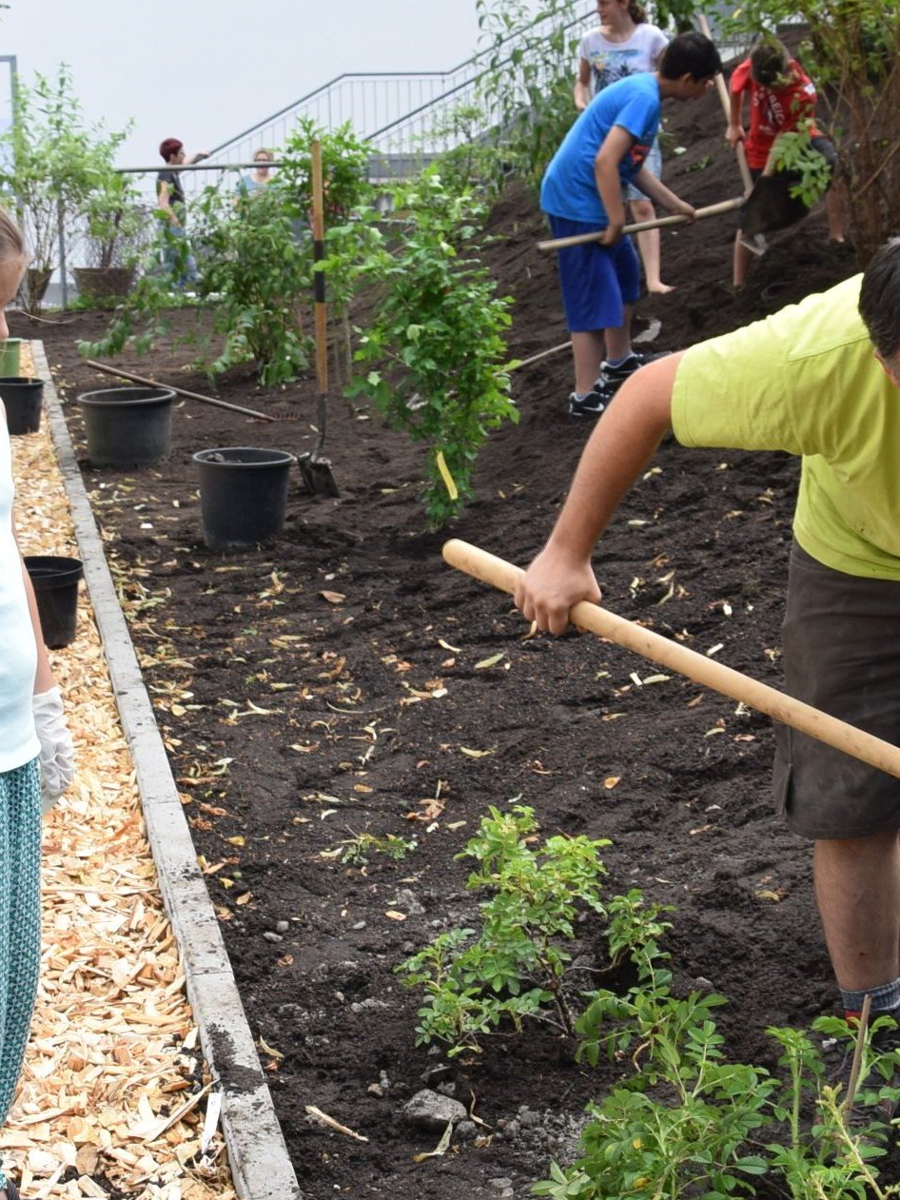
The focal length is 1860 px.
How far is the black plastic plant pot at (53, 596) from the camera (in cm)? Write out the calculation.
Endpoints: (47, 554), (69, 646)
Real size ≈ 34.3 cm
Size in pixels = sqrt((69 - 47)^2 + (646 - 554)^2) = 95 px
Distance = focal length * real size / size in pixels = 1860 * 34.3 / 95 = 671.6 cm
